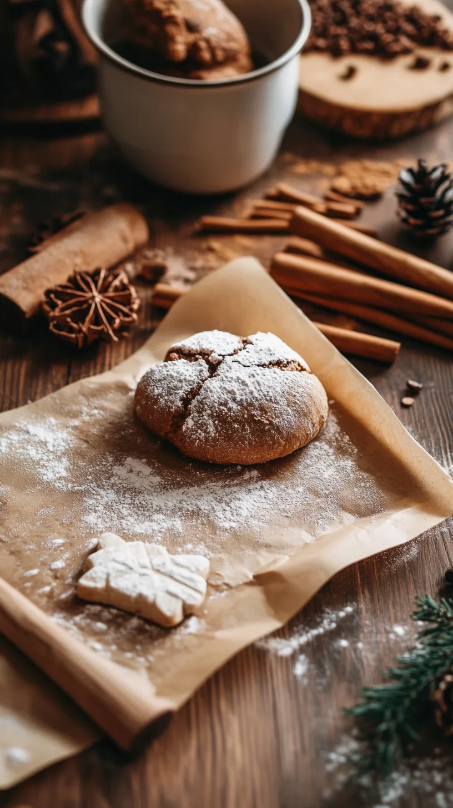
<question>Relative to the camera, is the star-shaped cookie at (145, 580) farther off than the star anise at (91, 307)?</question>
<answer>Nope.</answer>
<question>For this image, determine the depth of the cinnamon stick at (332, 332). Tell me briefly.</question>
<answer>Approximately 40.5 cm.</answer>
<question>Does the powdered sugar dusted cookie at (232, 398) sit beyond the 20 cm mark from the camera?</question>
<answer>Yep.</answer>
<question>What is the true 3D distance from the star-shaped cookie at (145, 580) to the cinnamon stick at (332, 332)? Answer in a sentence.</question>
<answer>It comes to 12.7 cm.</answer>
<question>depth from camera for the surface at (367, 661)
Tell me briefly.</question>
<answer>Roughly 32.6 cm from the viewpoint.</answer>
<question>Give an estimate of the distance between the powdered sugar dusted cookie at (232, 398) and the star anise at (91, 307). Tell me briefly.</question>
<answer>Best guess: 7.3 cm.</answer>
<question>Please compute the straight-line distance between the surface at (367, 661) and the surface at (347, 683). Tell me briefly.</question>
<answer>About 0.9 cm.</answer>
<question>What is the depth value of the surface at (347, 683)? Tell me briefly.</question>
<answer>Maybe 32.3 cm.</answer>
